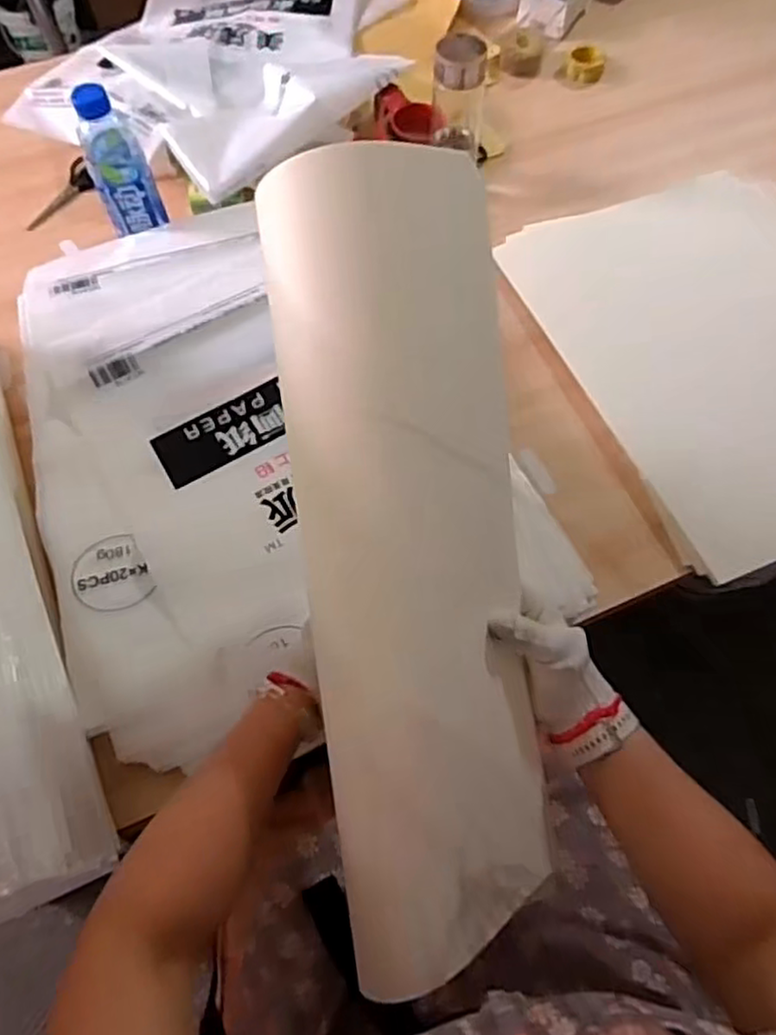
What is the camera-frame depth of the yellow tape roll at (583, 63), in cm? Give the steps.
Edges: (585, 45), (585, 85)
True size across the line of sight: about 6.3 cm
Size in pixels = 85 - 45 = 40 px
Focal length: about 670 px
Depth = focal length * true size / size in pixels = 670 * 6.3 / 40 = 105.5 cm
